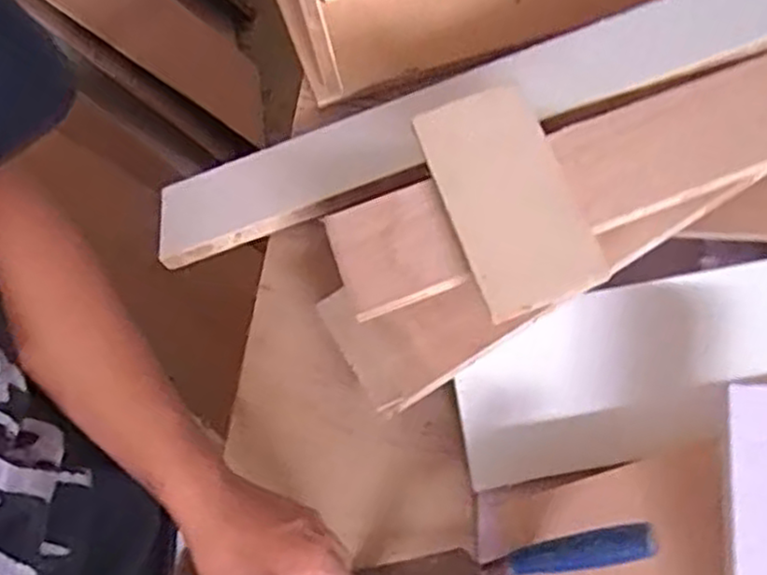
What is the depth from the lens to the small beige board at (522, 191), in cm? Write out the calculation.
Edge pixels: (456, 99), (554, 306)
Physical size across the line of sight ≈ 18.8 cm
Apparent size = √((554 - 456)² + (306 - 99)²) = 229 px
Focal length ≈ 720 px
Depth = focal length · physical size / apparent size = 720 · 18.8 / 229 = 59.1 cm
